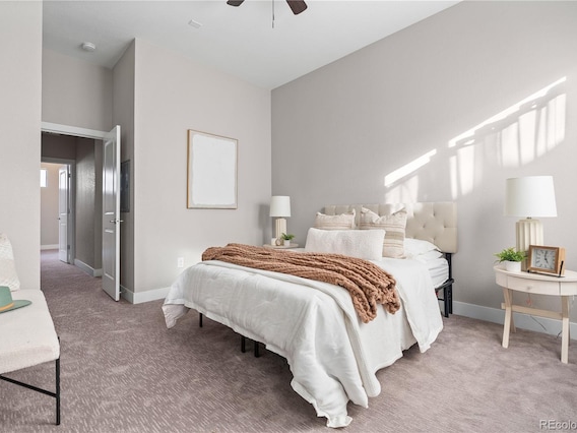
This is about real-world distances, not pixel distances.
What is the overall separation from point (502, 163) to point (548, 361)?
1654 mm

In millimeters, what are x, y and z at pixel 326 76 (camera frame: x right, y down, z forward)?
(527, -1944, 4347)

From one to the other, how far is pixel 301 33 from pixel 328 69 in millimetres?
834

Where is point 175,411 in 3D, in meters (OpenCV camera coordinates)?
(-0.59, 1.01, 1.60)

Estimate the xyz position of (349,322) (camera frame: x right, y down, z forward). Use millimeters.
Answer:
(326, 564, 1666)

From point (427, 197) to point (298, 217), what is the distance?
1925mm

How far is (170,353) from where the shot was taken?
7.47 ft

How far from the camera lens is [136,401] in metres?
1.67

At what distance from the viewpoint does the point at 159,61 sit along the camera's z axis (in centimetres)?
382

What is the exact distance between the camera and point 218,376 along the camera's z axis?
77.0 inches

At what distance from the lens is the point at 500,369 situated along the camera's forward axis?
81.6 inches

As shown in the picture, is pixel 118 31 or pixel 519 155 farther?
pixel 118 31

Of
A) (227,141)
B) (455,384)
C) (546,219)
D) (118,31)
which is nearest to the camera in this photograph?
(455,384)

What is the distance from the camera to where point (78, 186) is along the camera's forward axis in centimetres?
593

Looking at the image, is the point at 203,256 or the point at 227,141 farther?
the point at 227,141

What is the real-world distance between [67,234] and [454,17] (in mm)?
7377

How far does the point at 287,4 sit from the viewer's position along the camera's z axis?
2999 millimetres

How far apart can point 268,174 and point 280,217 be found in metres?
0.83

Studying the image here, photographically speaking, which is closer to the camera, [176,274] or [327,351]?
[327,351]

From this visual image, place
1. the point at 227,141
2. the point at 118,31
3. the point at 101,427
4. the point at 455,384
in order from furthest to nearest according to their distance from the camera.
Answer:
the point at 227,141 → the point at 118,31 → the point at 455,384 → the point at 101,427

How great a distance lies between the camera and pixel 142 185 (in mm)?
3685

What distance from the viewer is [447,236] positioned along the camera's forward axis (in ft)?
10.4

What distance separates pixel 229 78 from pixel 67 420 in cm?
435
